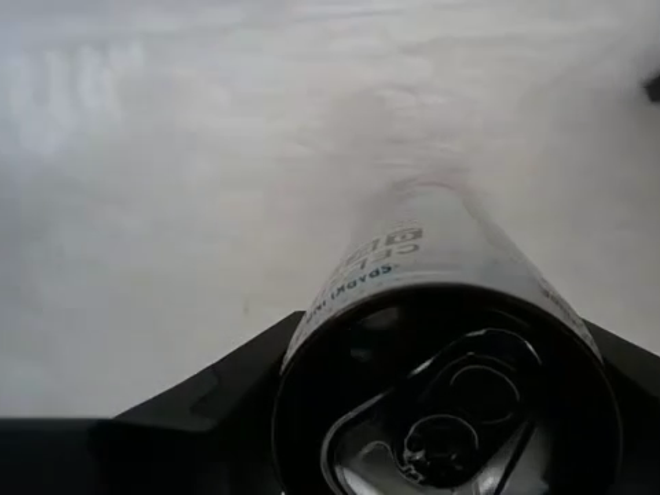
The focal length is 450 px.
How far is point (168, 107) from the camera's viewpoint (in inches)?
8.12

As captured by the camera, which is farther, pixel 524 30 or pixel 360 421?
pixel 524 30

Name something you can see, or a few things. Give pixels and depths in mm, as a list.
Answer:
- held can [453, 323]: 64 mm

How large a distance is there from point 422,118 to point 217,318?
141 millimetres

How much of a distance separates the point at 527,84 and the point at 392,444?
18.1 centimetres

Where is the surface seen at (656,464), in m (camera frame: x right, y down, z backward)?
(0.047, 0.032, -0.059)

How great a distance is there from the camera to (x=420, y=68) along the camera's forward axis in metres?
0.19

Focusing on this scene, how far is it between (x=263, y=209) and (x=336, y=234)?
0.120ft

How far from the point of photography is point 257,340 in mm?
89

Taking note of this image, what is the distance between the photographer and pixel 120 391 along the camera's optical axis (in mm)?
250

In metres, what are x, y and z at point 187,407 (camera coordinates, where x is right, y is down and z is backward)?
(-0.019, 0.022, -0.063)

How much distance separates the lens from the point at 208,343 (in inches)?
9.39

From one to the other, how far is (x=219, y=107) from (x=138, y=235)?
0.07 m

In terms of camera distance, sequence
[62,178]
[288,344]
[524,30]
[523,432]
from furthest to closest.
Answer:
[62,178] → [524,30] → [288,344] → [523,432]

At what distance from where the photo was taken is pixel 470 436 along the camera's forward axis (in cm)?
6.5

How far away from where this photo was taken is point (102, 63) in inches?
7.99

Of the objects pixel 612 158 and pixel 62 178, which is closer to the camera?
pixel 612 158

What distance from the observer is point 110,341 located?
24.2 cm
